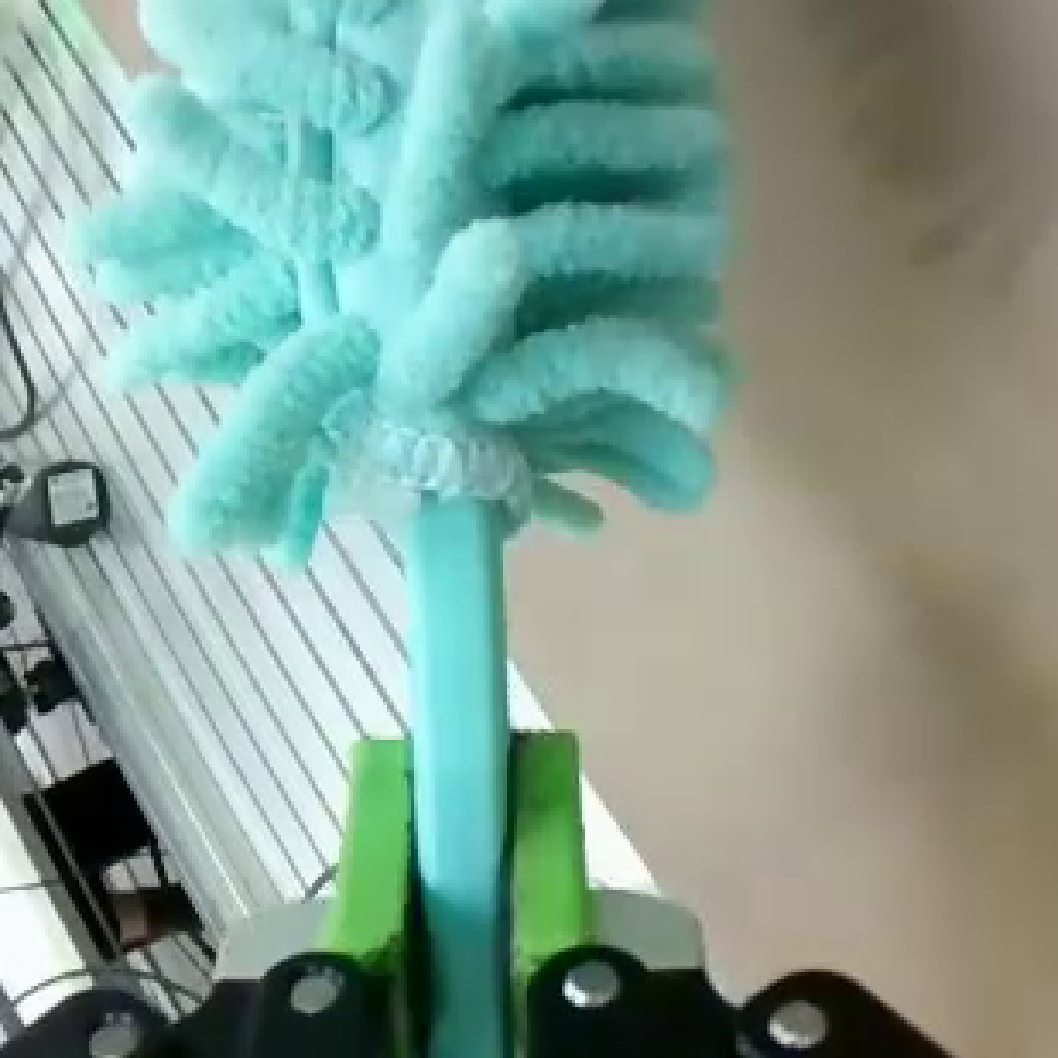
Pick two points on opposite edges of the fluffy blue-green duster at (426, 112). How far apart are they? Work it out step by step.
Actual size ~ 6.0 cm
Edge pixels: (138, 112), (717, 112)
Size in pixels = 717 - 138 = 579 px
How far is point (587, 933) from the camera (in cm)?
11.2
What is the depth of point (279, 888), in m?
0.698
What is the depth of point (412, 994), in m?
0.119
